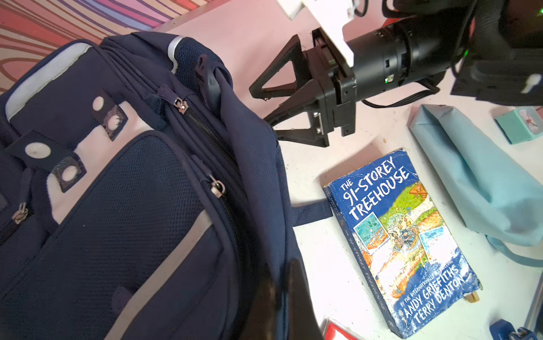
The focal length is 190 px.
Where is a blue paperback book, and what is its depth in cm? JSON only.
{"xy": [419, 274], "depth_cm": 24.7}
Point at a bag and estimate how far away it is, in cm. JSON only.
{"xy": [133, 204], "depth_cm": 14.4}
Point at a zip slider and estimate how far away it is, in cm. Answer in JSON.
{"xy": [165, 92], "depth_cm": 17.4}
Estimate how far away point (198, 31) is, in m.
0.339
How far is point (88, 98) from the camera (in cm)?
20.4
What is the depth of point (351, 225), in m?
0.256
